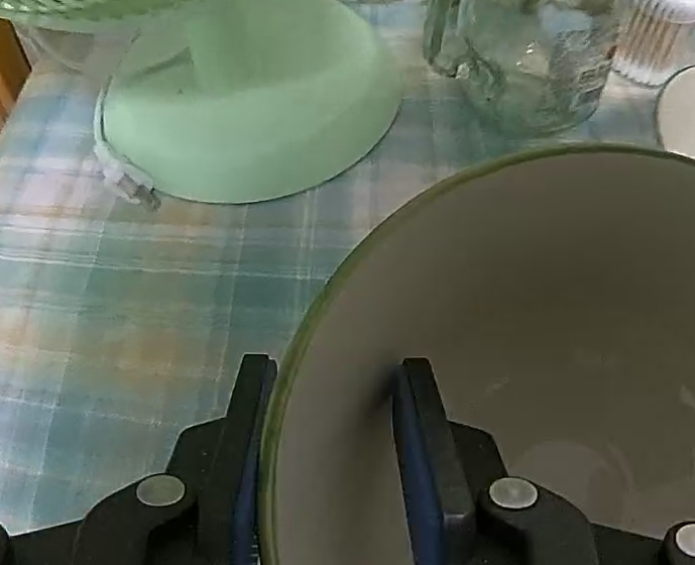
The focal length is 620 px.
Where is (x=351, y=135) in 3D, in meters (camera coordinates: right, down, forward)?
(0.002, -0.074, 0.310)

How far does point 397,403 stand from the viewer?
4.33 inches

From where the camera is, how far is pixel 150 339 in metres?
0.26

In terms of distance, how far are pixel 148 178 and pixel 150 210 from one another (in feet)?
0.06

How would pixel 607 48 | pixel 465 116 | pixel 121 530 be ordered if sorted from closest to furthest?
pixel 121 530, pixel 607 48, pixel 465 116

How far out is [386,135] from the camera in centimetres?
32.3

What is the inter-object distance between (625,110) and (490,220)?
0.27 metres

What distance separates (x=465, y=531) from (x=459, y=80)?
0.934ft

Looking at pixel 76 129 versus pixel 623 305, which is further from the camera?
pixel 76 129

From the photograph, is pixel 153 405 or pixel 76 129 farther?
pixel 76 129

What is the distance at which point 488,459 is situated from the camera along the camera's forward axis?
92 millimetres

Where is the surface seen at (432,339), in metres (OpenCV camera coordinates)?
(0.017, 0.011, 0.123)

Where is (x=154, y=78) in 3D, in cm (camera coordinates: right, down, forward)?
(-10.8, -11.2, 32.0)

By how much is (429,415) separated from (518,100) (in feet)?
0.77

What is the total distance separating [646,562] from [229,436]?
0.06 m

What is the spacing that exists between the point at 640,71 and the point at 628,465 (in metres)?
0.29

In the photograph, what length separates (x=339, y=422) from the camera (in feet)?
0.34

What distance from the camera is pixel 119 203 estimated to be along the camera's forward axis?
30.2cm

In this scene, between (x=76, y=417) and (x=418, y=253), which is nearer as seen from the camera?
(x=418, y=253)

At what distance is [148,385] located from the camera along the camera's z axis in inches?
9.90

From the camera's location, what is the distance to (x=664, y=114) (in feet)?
0.78

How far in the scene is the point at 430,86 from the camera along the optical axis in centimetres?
34.3

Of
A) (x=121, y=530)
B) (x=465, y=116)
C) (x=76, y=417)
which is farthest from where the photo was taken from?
(x=465, y=116)
